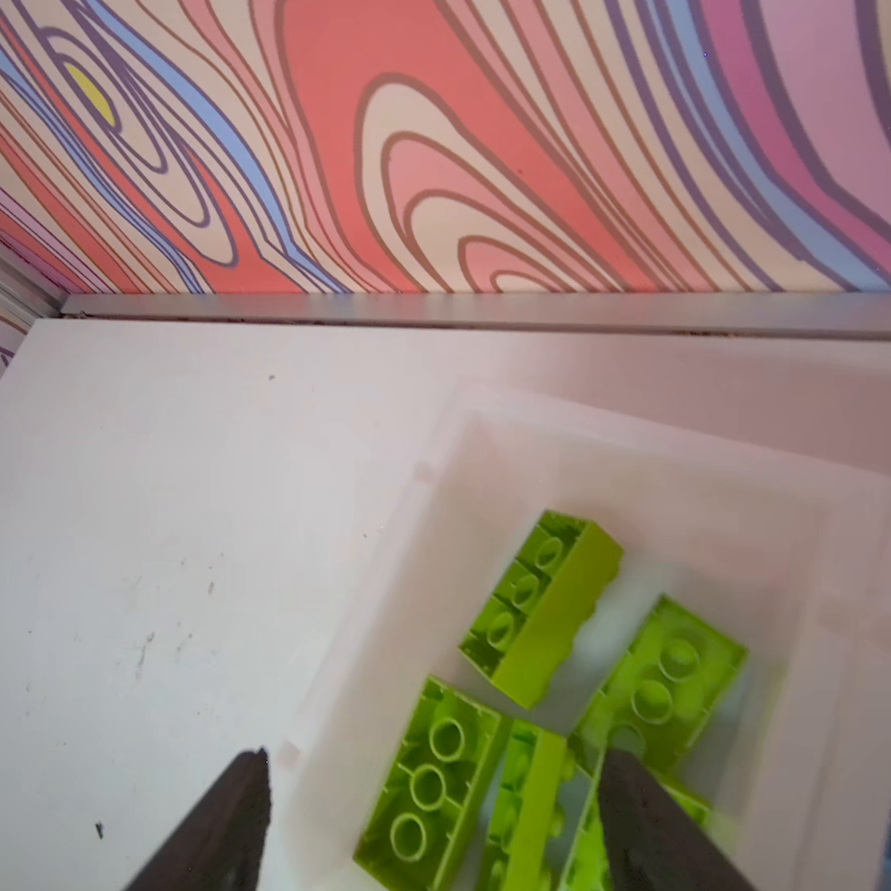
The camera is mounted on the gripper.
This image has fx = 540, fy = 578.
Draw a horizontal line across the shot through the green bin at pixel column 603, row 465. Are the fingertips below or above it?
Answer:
below
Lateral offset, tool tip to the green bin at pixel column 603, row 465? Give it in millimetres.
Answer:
right 58 mm
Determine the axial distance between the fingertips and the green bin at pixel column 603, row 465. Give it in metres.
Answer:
0.090 m
